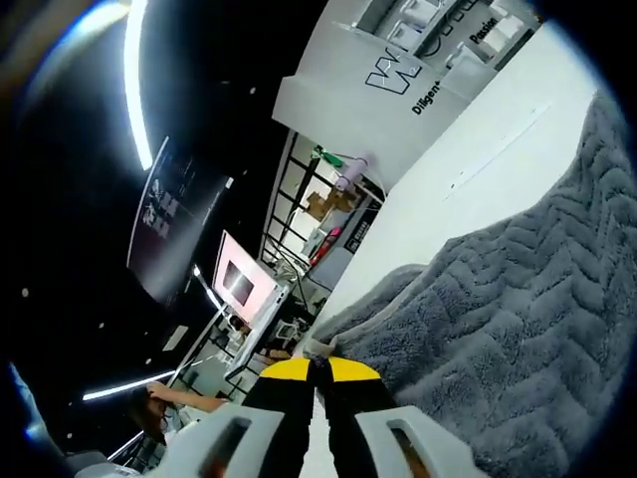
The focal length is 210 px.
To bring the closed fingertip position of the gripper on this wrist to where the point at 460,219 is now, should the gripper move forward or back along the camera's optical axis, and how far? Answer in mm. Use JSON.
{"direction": "forward", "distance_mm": 112}

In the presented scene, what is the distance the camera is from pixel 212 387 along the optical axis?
445.5 centimetres

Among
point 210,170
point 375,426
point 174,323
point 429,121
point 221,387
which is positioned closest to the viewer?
point 375,426

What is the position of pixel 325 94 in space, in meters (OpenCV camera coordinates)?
(0.071, -2.045, 2.062)

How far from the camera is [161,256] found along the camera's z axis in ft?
1.977

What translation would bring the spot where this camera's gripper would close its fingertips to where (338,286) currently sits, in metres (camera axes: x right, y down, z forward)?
(0.048, 0.039, 0.539)

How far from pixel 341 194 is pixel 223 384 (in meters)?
5.654

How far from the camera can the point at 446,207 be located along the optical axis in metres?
0.302

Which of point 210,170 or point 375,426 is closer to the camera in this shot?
point 375,426

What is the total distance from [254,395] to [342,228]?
2346mm

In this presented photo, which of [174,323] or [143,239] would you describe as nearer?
[143,239]

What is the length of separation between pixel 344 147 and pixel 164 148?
237.5cm

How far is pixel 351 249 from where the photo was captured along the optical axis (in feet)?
7.439

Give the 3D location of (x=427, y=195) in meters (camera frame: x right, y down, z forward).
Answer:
(0.248, -0.141, 0.428)

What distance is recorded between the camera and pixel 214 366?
489.7 centimetres

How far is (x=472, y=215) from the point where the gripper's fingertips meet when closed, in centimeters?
23.1

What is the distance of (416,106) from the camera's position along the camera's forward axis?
1740mm

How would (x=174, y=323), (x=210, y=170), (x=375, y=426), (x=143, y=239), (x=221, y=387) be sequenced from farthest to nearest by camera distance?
(x=221, y=387), (x=174, y=323), (x=143, y=239), (x=210, y=170), (x=375, y=426)

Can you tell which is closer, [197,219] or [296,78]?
[197,219]

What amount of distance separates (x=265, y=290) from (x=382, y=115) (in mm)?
2431

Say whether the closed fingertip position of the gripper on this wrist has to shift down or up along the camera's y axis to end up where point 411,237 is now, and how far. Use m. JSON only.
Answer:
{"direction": "up", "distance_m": 0.092}

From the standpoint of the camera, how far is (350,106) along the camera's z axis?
6.768ft

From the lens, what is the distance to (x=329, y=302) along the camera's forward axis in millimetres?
629

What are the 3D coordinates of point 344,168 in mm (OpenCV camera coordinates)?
(280, -1005, 2246)

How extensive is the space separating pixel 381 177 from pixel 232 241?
2.402m

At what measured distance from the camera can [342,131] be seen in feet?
7.631

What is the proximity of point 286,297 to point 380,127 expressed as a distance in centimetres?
241.7
